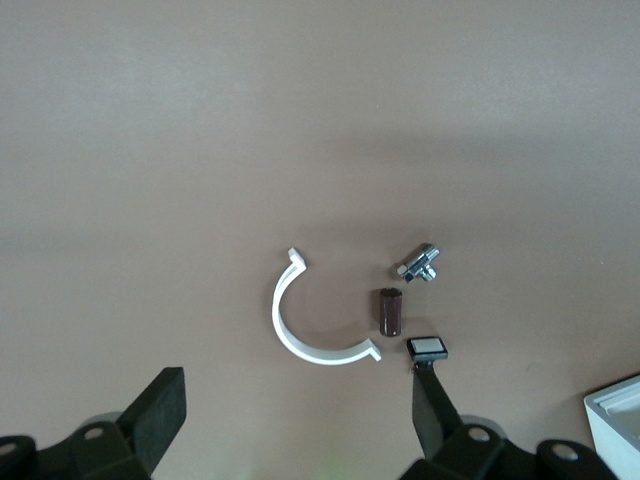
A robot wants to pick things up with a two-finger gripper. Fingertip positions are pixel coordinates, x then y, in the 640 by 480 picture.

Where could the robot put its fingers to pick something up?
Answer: [[409, 249], [432, 282]]

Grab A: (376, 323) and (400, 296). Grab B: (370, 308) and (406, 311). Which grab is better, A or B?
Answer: B

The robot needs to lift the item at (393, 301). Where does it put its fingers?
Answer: [[371, 310], [405, 308]]

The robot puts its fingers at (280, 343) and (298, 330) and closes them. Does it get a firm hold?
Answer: Yes

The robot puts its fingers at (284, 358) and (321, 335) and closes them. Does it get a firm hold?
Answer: Yes

